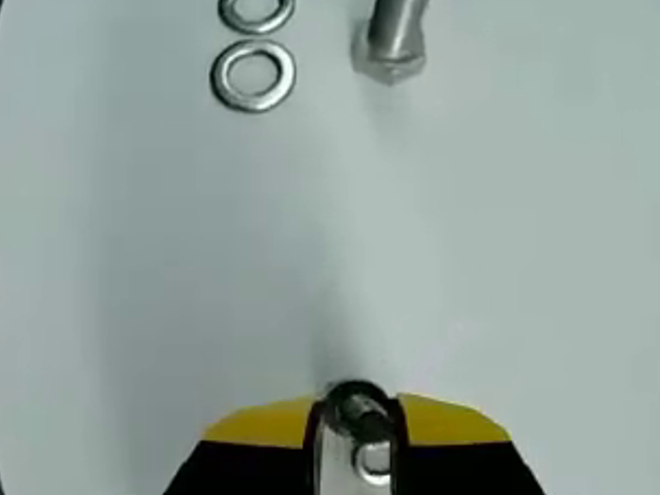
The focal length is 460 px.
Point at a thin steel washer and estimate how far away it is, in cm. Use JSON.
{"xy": [247, 49], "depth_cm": 19.1}
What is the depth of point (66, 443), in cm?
13.2
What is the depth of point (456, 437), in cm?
8.2
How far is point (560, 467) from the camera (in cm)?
14.2
